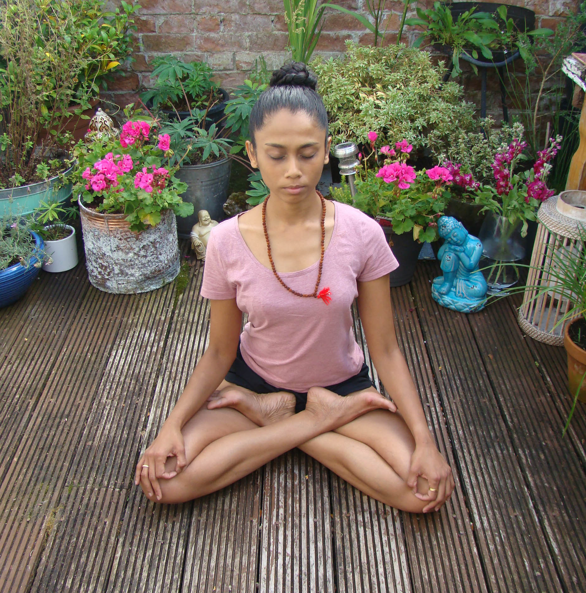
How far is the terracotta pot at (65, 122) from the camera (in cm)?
316.2
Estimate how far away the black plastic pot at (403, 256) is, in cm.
272.3
